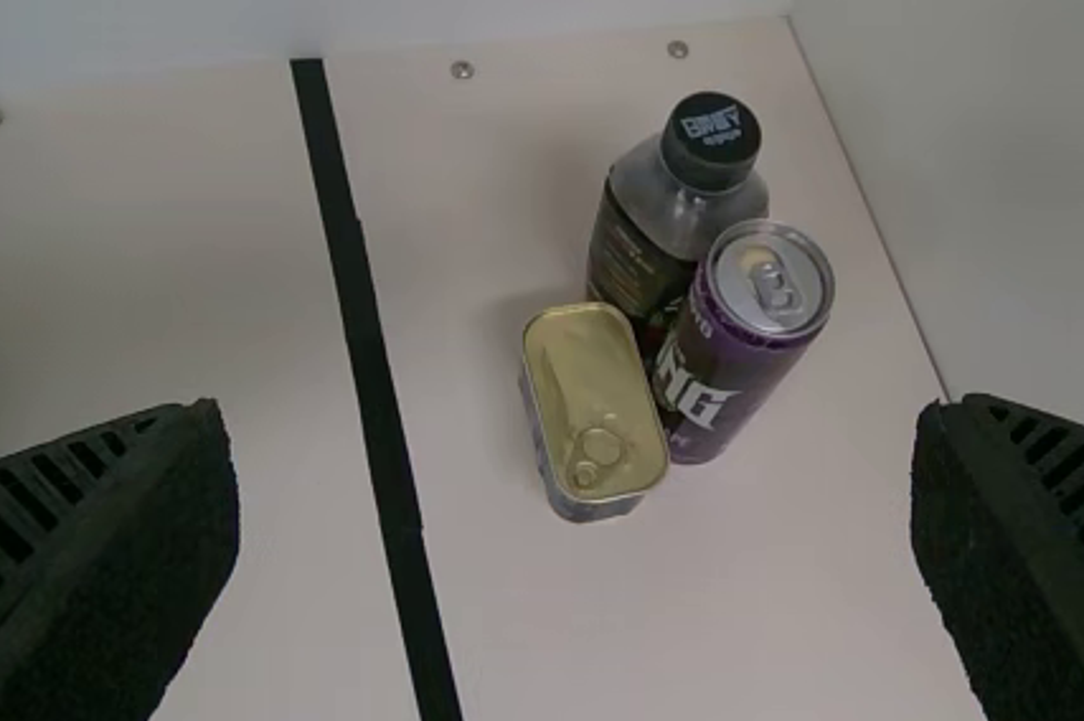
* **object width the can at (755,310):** 50mm.
